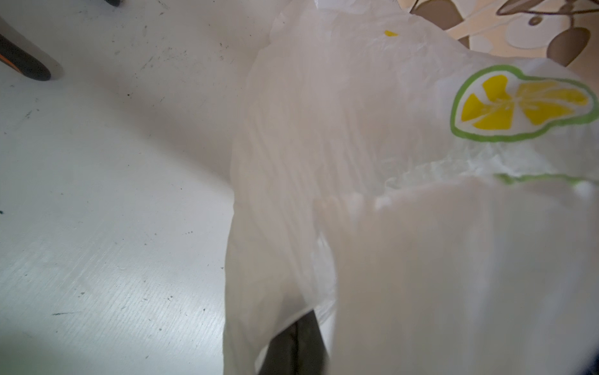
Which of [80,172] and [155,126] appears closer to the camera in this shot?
[80,172]

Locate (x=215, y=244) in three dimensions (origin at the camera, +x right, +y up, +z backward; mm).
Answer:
(-96, -60, -242)

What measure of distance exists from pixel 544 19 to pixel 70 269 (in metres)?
0.761

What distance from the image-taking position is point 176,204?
0.219 metres

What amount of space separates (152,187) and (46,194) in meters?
0.069

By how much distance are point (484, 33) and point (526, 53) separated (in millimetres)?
91

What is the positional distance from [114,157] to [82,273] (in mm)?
95

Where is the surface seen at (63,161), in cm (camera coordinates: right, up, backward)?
(-19.1, 2.0, -17.1)

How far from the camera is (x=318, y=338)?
0.067m

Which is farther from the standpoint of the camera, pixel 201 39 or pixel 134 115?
pixel 201 39

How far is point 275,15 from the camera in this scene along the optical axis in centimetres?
27.6

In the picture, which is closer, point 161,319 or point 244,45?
point 161,319

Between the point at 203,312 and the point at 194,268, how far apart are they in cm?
5.0

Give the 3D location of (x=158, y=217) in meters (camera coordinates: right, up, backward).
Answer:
(-0.139, -0.028, -0.210)

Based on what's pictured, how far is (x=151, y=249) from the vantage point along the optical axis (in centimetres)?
20.7

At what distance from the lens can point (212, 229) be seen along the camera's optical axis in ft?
0.788

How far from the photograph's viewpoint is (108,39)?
185 millimetres

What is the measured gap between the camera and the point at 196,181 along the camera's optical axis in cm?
22.9

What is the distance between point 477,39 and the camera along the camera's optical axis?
46.2 centimetres

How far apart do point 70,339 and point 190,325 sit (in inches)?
3.68

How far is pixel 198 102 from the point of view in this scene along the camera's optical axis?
22.8 centimetres
